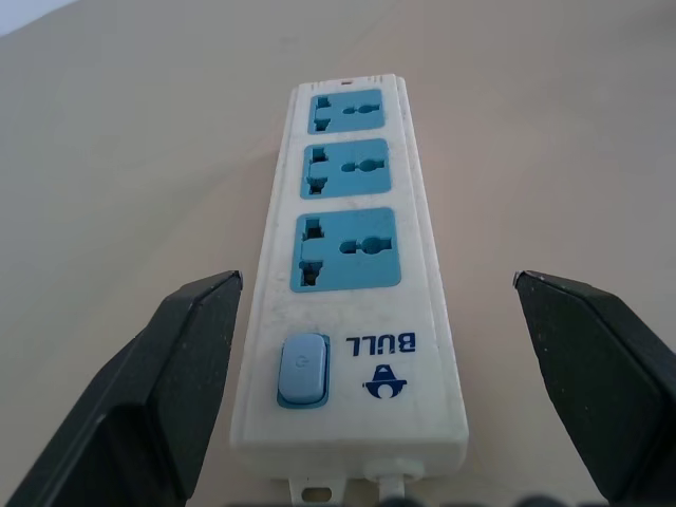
the point at (374,81) vs the point at (368,141) closest = the point at (368,141)
depth reading for the point at (337,336) = 0.105 m
range to the point at (241,420) = 0.094 m
the point at (389,132) range from camera = 0.164 m
d_depth(the point at (390,118), the point at (276,223)) = 0.032 m
the point at (368,141) → the point at (276,223) length = 0.052 m
